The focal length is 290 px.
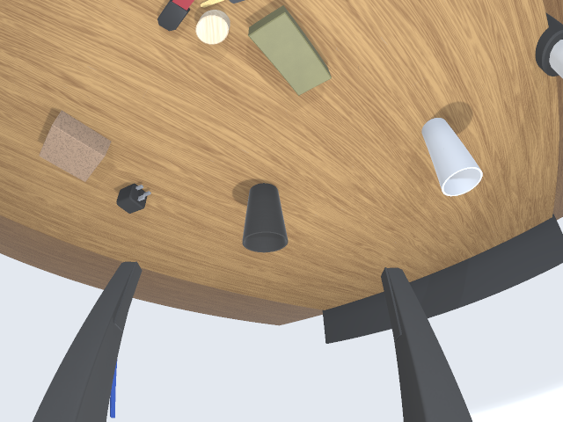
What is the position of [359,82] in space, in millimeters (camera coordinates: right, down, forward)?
(103, -171, 350)

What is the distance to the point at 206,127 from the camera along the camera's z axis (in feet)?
1.322

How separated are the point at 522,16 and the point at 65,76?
2.064ft

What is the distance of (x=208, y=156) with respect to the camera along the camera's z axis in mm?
456

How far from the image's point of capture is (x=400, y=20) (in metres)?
0.271

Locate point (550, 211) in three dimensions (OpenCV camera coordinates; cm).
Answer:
(92.3, 0.2, 69.5)

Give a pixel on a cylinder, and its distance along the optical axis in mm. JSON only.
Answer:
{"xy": [213, 26], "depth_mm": 256}

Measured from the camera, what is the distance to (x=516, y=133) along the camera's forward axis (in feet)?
1.367

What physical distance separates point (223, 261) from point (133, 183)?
38.5cm

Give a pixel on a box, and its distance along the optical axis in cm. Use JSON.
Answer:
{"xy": [74, 147], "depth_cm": 35.8}

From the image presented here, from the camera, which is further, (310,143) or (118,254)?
(118,254)

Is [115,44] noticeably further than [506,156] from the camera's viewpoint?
No

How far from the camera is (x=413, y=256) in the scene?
87.0 centimetres

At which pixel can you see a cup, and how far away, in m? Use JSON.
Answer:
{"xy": [450, 158], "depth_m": 0.350}

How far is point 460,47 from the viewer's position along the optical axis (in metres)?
0.292

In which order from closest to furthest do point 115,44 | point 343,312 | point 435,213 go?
point 115,44 < point 435,213 < point 343,312

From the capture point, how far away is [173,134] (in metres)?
0.409

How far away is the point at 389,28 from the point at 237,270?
0.754 m

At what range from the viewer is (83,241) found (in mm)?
677

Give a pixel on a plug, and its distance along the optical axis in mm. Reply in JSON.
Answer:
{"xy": [174, 13], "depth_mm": 244}

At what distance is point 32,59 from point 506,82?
694 mm

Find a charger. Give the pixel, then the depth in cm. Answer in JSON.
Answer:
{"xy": [132, 198], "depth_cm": 47.7}

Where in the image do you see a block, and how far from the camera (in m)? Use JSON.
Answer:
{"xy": [289, 50], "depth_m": 0.282}
